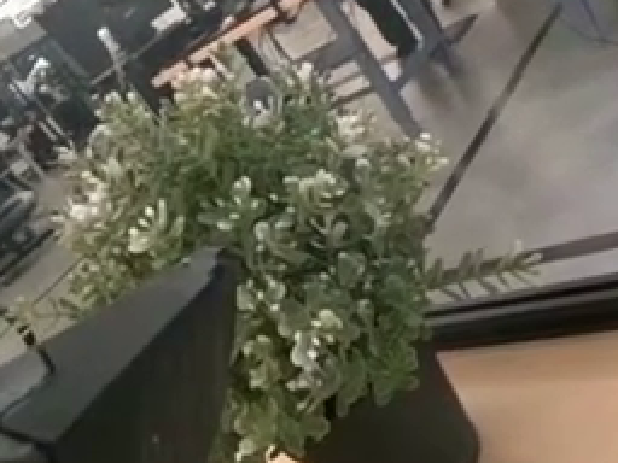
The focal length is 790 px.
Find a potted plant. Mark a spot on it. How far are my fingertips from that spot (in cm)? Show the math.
Where the fingertips would meet: pixel (457, 288), depth ≈ 10.9 cm
Potted plant: pixel (315, 206), depth ≈ 28.6 cm
Forward = object depth − fingertip depth = 28.6 − 10.9 = 17.7 cm
Right of the fingertips ≈ -3.5 cm
Down from the fingertips ≈ 0.0 cm
Distance = √(forward² + right² + down²) = √(17.7² + (-3.5)² + 0.0²) = 18.0 cm
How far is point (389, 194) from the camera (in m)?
0.30
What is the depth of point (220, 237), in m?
0.27
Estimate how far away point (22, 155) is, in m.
3.40
